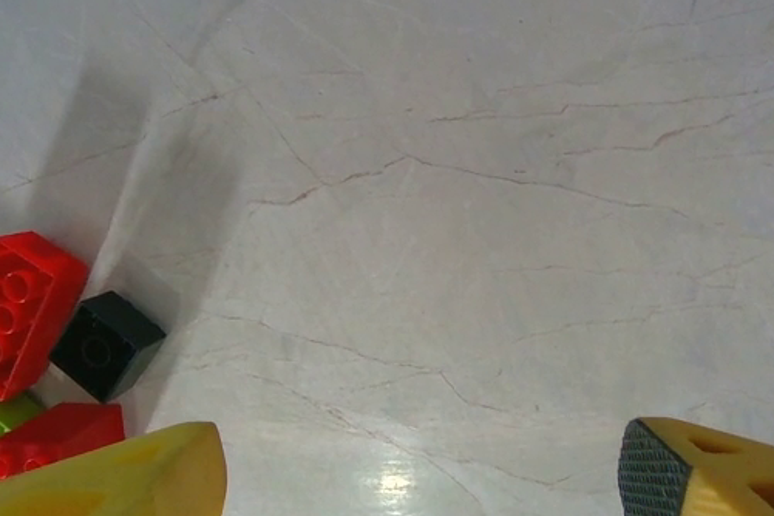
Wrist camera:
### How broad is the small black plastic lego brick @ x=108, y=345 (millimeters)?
35

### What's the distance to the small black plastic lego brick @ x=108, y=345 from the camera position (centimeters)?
24.3

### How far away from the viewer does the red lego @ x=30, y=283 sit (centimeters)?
24.6

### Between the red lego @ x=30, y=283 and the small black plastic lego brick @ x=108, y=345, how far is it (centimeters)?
4.2

